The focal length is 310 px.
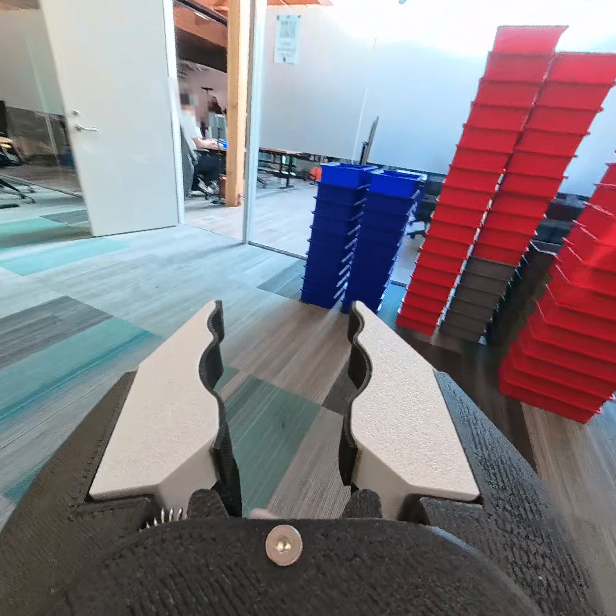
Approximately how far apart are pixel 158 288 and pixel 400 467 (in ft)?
7.993

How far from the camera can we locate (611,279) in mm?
1374

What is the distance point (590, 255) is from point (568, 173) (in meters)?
1.211

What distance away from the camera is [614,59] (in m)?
1.507

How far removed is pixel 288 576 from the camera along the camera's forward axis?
0.044 meters

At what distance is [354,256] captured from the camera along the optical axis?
2143 mm

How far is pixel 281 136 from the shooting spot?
2.875 m

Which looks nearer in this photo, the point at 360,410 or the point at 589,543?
the point at 360,410

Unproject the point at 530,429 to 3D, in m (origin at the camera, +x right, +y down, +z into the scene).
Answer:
(1.066, 0.596, 1.530)

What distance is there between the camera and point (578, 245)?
5.028ft

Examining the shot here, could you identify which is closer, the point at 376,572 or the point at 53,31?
the point at 376,572

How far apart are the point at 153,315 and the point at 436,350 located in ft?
5.981

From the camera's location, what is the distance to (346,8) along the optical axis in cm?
235.8

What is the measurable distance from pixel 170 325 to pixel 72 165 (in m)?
4.182

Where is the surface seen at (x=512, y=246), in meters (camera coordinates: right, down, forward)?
(1.161, -0.336, 1.895)

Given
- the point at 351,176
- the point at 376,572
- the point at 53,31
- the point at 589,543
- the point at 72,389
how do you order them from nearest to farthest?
the point at 376,572 → the point at 589,543 → the point at 72,389 → the point at 351,176 → the point at 53,31

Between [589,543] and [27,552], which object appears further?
[589,543]

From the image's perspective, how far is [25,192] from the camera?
388.1 cm

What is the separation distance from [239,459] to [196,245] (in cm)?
248.6

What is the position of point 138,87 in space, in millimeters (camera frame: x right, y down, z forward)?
(-1509, -1930, 2784)

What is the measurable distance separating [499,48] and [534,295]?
1.271 m

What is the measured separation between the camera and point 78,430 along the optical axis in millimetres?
69

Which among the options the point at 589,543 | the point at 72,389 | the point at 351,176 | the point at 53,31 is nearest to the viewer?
the point at 589,543
